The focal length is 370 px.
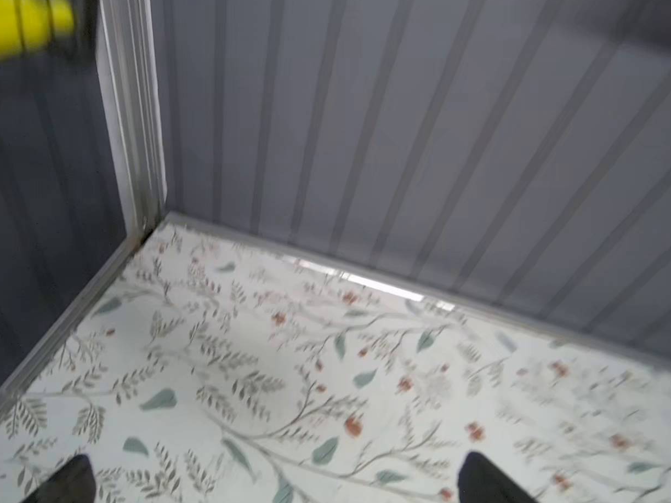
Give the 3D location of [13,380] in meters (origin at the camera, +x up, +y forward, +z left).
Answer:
(-0.116, 0.306, 0.310)

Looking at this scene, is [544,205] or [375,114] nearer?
[375,114]

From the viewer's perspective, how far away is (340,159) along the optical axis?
43.4cm

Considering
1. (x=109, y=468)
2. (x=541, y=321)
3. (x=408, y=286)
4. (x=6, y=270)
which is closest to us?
(x=109, y=468)

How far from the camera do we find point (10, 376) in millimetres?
313

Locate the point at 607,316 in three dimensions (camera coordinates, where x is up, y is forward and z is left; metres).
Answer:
(-0.077, 0.516, -0.327)

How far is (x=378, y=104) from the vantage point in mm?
394

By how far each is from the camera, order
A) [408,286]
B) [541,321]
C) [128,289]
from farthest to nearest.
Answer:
[541,321], [408,286], [128,289]

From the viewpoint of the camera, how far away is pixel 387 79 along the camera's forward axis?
1.245 ft

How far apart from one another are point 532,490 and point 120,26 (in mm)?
556

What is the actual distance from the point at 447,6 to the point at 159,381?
397 mm

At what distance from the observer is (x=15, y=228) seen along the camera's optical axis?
289mm

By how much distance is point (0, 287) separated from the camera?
11.18 inches

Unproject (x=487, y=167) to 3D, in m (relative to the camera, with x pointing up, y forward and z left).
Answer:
(0.081, 0.421, -0.153)

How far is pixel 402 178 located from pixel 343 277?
0.128 meters

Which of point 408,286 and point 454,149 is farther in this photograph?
point 408,286

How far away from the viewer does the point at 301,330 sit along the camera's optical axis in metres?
0.393

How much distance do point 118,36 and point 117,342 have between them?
0.288 m

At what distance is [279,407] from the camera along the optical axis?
326mm

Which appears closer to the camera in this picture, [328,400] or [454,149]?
[328,400]

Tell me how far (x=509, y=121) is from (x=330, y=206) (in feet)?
0.655

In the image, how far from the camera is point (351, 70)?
14.88 inches

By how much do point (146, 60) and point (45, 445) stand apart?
36.4cm
